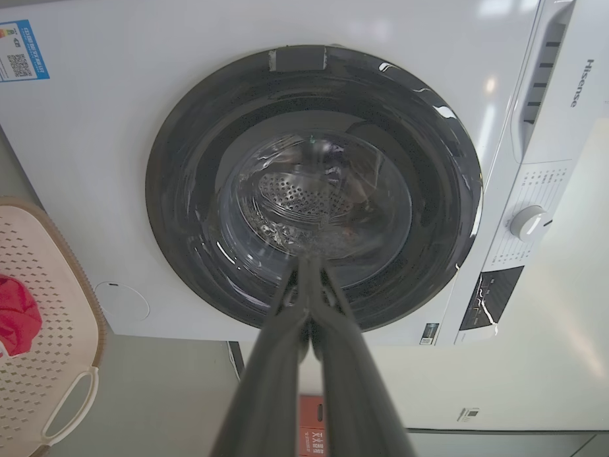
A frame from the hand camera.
The depth of the surface at 62,12 is 31.7 cm.
The 3D distance between the surface at 463,33 and the surface at 309,31 comes to 15.4 cm.
The estimated distance from the surface at 526,18 to the surface at 389,18 is 13.5 cm.
The surface at 463,33 has a depth from the camera of 30.7 cm.
The z-distance from the camera to the surface at 309,31 is 31.5 cm.
The distance separating the surface at 347,30 and the surface at 62,12 is roughly 29.1 cm.
